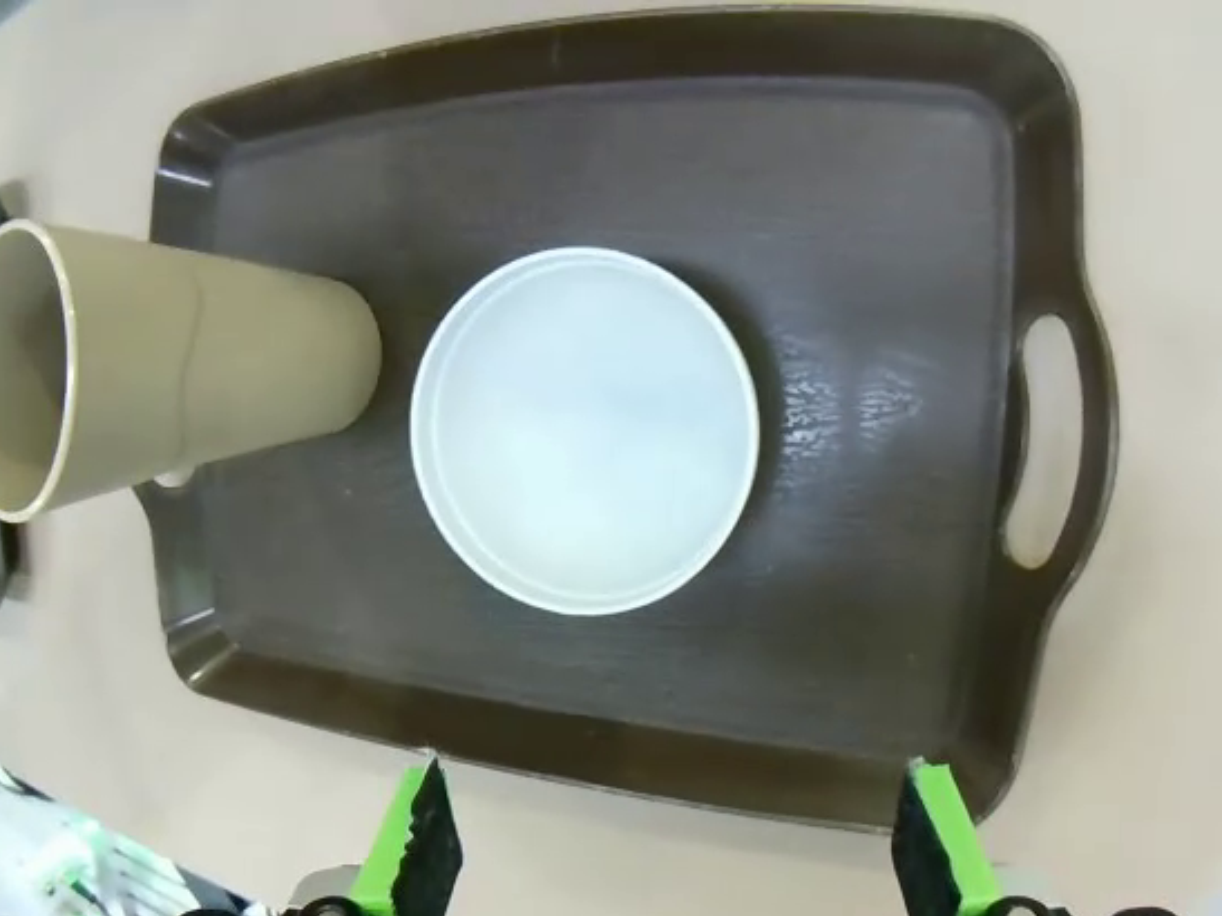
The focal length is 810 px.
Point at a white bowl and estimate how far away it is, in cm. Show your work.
Pixel: (588, 412)
Endpoints: (585, 249), (585, 613)
Apparent size = 613 - 249 = 364 px
Real size ≈ 11.6 cm
Depth = focal length * real size / apparent size = 810 * 11.6 / 364 = 25.8 cm
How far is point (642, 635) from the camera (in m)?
0.312
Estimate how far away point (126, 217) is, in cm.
34.3
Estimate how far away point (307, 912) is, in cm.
9.0
